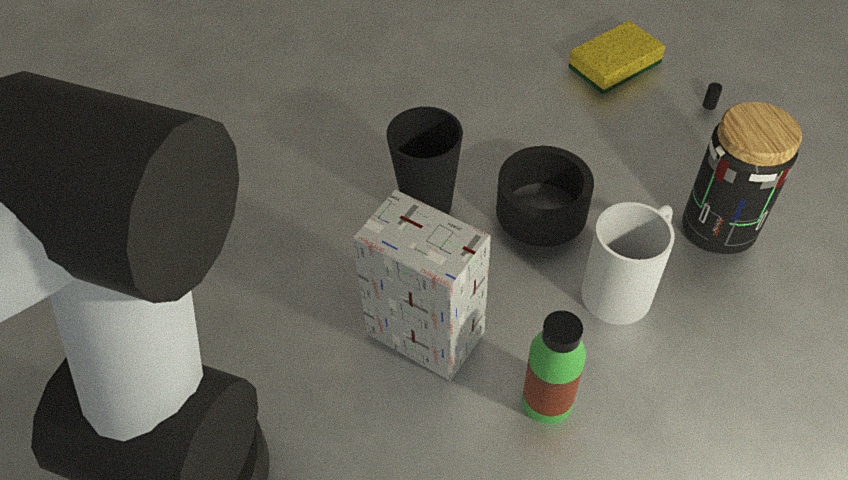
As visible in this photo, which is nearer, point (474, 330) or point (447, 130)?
point (474, 330)

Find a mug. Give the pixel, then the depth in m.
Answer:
(620,277), 0.679 m

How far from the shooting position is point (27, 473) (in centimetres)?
66.2

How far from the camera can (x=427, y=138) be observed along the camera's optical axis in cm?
79.2

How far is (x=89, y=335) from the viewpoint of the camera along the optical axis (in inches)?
18.58

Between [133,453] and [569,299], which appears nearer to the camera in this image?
[133,453]

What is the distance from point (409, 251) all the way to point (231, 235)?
0.277 metres

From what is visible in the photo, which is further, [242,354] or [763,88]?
[763,88]

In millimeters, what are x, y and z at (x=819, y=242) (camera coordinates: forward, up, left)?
(787, -2, -394)

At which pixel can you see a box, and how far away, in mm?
(423,282), 604 mm

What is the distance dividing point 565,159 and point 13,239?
0.537 m

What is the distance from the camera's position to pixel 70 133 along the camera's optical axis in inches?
16.02

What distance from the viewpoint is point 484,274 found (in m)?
0.650

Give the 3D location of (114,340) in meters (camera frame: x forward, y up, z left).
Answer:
(0.474, -0.060, 0.186)

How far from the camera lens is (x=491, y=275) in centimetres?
77.3

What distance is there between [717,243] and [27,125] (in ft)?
1.997

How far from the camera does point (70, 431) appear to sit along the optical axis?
21.15 inches

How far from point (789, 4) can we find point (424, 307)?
27.97 inches

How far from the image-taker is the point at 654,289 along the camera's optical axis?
0.707m
